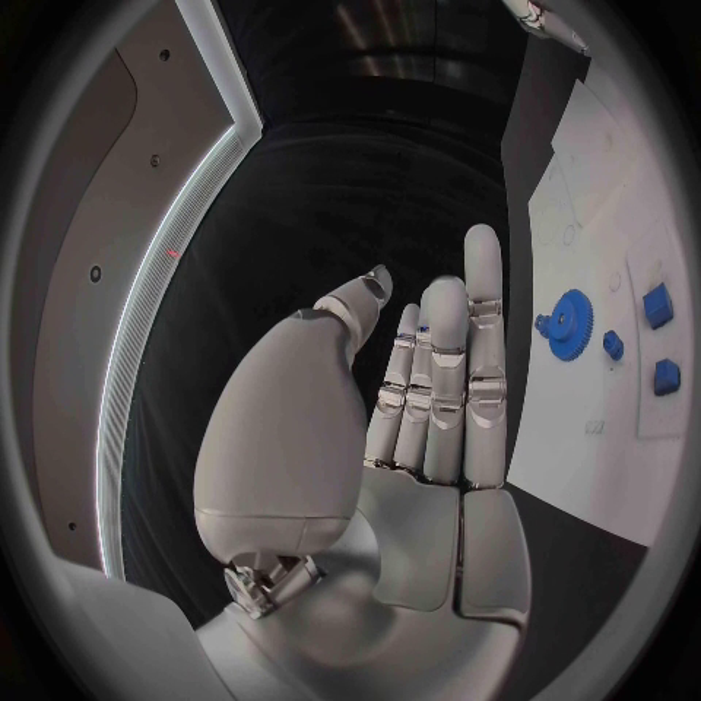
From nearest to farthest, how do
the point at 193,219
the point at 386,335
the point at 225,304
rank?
the point at 386,335
the point at 225,304
the point at 193,219

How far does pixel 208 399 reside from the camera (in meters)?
0.64

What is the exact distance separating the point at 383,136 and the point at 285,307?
0.88 m

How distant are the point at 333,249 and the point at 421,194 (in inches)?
15.30

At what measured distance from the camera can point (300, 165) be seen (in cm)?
84.7

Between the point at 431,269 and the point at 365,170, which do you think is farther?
the point at 365,170

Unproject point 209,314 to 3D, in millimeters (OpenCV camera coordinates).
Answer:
(-622, -130, 723)

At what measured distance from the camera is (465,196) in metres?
0.63

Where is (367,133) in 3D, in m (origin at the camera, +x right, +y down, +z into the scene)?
(0.074, -0.946, 0.827)

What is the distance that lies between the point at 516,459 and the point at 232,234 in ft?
3.85

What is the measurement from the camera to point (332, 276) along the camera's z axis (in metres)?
0.64

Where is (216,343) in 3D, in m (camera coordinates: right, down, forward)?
(-0.541, -0.026, 0.680)

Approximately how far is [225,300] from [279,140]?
100.3 centimetres

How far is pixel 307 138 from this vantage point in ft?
3.04

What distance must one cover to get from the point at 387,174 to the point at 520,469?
90.3 cm

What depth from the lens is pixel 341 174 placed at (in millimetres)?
763

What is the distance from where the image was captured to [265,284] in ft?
2.27

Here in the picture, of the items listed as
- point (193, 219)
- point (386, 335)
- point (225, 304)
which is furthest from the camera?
point (193, 219)

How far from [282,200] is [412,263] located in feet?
2.13

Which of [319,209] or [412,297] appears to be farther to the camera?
[319,209]

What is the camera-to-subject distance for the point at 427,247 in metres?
0.60

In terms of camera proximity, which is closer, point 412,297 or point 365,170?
point 412,297

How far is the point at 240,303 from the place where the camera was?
0.70m
